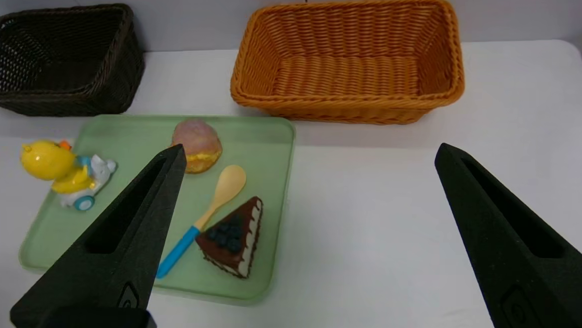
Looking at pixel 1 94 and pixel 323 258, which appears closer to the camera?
pixel 323 258

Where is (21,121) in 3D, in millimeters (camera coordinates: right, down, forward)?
(-506, -80, 593)

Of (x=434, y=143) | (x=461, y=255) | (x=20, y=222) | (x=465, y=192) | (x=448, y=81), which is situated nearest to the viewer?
(x=465, y=192)

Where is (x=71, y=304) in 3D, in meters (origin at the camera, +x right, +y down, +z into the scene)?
(-0.041, 0.026, 0.059)

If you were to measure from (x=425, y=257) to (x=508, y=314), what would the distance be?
0.325 metres

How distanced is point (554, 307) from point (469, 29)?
54.6 centimetres

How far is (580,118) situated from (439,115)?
0.554ft

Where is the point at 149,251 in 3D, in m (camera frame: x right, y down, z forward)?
(-0.038, 0.023, 0.085)

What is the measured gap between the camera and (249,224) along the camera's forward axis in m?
0.383

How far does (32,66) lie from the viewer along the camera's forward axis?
24.93 inches

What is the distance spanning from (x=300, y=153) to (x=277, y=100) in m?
0.092

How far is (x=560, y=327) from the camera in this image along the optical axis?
0.063 meters

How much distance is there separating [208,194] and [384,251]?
245mm

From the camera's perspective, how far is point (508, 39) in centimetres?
50.8

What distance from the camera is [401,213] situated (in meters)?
0.406

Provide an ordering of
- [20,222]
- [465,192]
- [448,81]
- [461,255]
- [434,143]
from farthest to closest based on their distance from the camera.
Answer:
[20,222]
[434,143]
[448,81]
[461,255]
[465,192]

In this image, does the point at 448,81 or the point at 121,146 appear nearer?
the point at 448,81

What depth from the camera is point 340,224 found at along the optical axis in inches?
16.17

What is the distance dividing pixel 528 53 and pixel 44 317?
62.0cm

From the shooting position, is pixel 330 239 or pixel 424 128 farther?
pixel 424 128

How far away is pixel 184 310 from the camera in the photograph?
1.276ft

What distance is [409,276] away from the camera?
370 mm

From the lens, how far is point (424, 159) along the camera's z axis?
1.430ft
